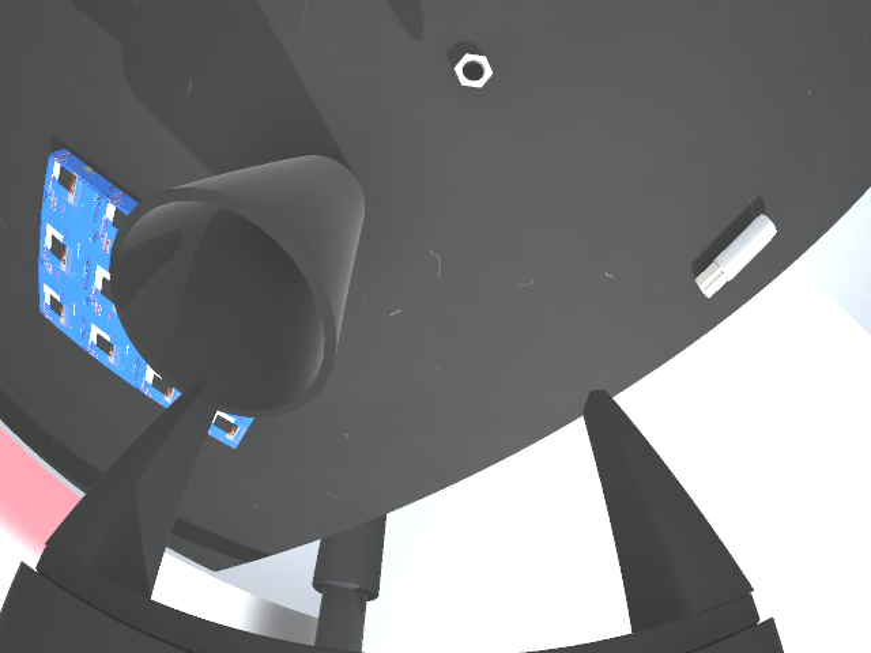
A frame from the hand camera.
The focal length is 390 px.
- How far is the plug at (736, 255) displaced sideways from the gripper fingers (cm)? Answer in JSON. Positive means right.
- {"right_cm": 16.7}
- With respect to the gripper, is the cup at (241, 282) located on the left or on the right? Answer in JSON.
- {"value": "left"}
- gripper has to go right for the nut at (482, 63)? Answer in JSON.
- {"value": true}
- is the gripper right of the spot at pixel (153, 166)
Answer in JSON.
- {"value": true}
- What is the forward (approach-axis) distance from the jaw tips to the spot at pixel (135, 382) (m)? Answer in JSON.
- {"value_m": 0.087}
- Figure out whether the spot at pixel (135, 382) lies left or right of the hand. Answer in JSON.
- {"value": "left"}
